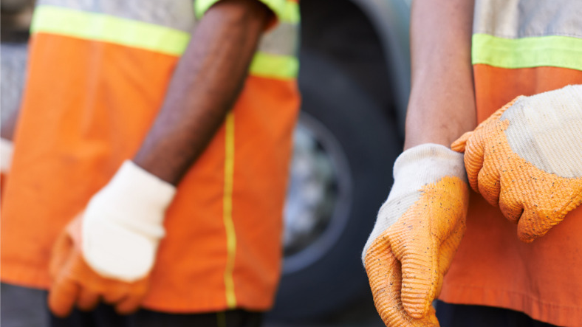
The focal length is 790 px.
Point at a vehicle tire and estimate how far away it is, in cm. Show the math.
Location: (343, 193)
Edge pixels: (320, 317), (340, 69)
Apparent span = √((340 − 320)² + (317 − 69)²) = 249 px
Physical span ≈ 65.2 cm
Distance from the camera = focal length × physical span ÷ apparent span = 790 × 65.2 ÷ 249 = 206.9 cm
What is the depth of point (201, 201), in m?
1.112
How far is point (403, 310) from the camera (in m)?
0.784
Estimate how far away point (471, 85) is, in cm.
90.2
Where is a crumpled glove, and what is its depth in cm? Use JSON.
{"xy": [422, 255], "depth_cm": 77.6}
